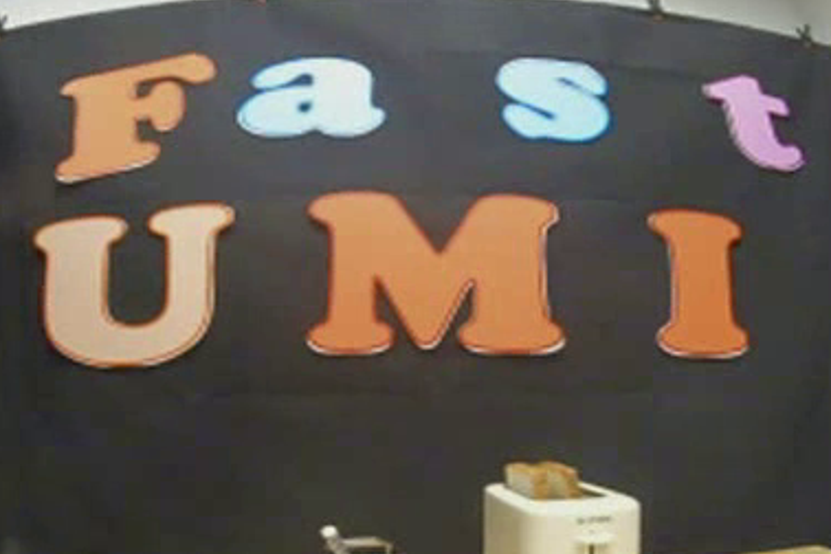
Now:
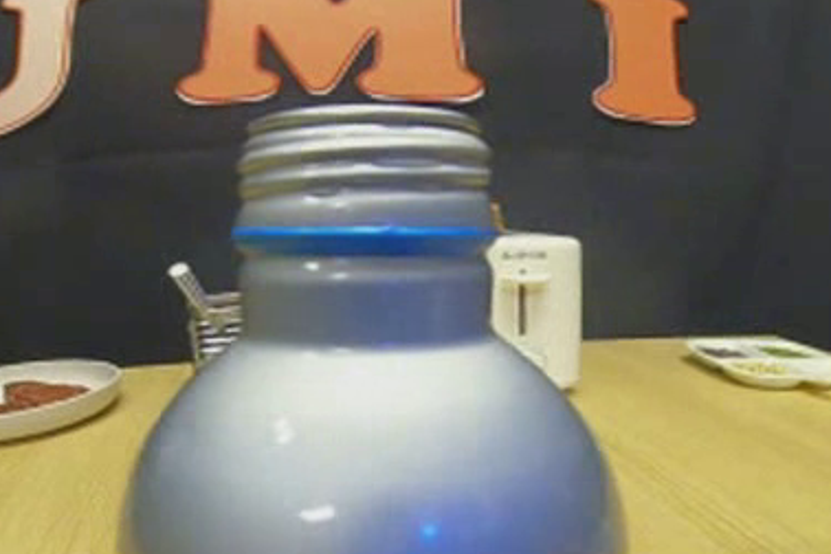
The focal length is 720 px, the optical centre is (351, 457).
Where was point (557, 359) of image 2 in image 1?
out of view
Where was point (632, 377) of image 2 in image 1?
out of view
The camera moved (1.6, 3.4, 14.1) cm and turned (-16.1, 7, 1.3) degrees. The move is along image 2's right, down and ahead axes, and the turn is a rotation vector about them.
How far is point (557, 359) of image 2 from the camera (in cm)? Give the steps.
In image 1: out of view, so can't triangulate
Depth by eye ≈ 52.3 cm
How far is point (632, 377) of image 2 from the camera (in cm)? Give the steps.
In image 1: out of view, so can't triangulate
Depth by eye ≈ 52.9 cm
